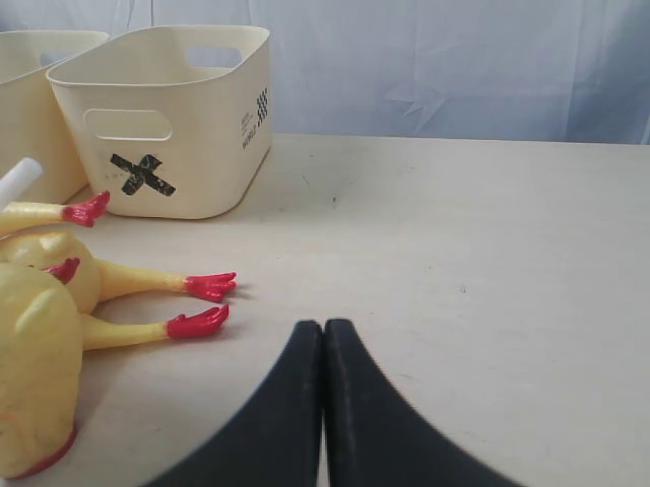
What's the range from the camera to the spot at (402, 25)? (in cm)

The spot at (402, 25) has a depth from the camera of 72 centimetres.

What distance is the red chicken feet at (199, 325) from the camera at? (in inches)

The red chicken feet at (199, 325) is at a depth of 14 inches.

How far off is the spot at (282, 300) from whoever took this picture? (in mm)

Along the camera's viewing axis, the spot at (282, 300) is 405 millimetres out.

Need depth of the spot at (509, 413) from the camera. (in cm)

Along the camera's viewing axis, the spot at (509, 413) is 31 centimetres out.

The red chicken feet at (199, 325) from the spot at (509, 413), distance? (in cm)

Going straight from the red chicken feet at (199, 325) to the spot at (509, 413) covers 22 centimetres.

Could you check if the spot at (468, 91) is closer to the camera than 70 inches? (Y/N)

Y

